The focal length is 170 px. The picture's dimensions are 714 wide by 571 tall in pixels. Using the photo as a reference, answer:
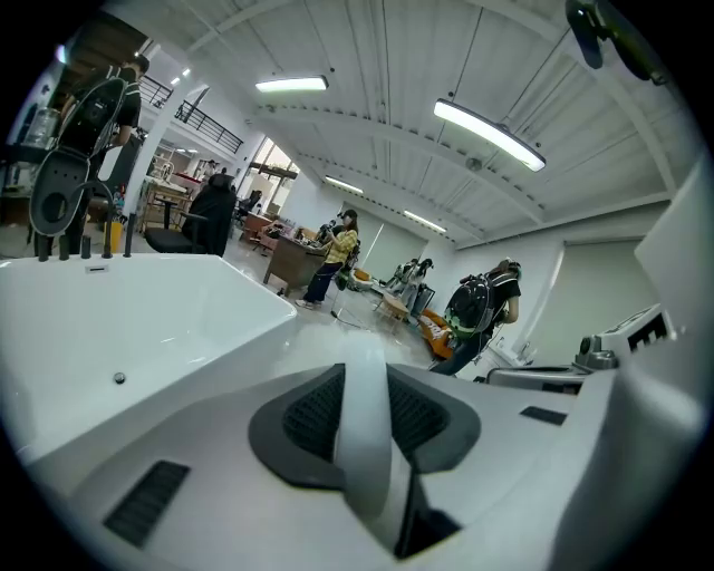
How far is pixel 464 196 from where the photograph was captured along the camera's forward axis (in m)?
2.559

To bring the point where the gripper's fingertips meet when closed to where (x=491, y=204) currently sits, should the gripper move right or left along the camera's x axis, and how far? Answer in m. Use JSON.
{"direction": "right", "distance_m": 2.316}

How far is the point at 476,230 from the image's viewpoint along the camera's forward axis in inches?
128.56

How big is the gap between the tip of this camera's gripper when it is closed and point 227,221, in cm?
174.7

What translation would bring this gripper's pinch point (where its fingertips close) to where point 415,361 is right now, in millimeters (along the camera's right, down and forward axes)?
(808, 1020, 1991)

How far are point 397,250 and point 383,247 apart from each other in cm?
46.7

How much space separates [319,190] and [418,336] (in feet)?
16.980

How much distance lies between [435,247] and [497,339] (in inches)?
145.74

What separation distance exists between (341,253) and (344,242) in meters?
0.157

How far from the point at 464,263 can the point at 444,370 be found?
12.417 ft

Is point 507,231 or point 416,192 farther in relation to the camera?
point 416,192

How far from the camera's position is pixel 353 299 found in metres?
3.657

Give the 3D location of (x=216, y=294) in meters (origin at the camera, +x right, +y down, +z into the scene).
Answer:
(-0.778, 0.065, 0.786)

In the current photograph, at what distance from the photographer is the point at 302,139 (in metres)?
3.085

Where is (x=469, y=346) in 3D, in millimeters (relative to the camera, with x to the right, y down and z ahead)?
(858, 477, 1089)

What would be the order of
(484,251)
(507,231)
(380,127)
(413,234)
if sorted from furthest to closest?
1. (413,234)
2. (484,251)
3. (507,231)
4. (380,127)

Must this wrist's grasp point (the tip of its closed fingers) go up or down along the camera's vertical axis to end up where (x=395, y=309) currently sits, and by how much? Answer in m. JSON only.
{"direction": "down", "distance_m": 0.393}

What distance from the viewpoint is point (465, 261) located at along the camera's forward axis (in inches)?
158.17

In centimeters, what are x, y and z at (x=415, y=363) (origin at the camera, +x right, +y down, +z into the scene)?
(81.0, 108.1, 208.3)

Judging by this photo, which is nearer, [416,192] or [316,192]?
[416,192]

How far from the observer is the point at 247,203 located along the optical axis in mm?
4014

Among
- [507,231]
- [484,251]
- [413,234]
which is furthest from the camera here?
[413,234]

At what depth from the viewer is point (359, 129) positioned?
1864 millimetres

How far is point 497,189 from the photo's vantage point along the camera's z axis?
64.28 inches

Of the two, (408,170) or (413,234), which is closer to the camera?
(408,170)

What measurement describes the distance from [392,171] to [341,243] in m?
2.234

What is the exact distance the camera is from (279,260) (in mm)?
2142
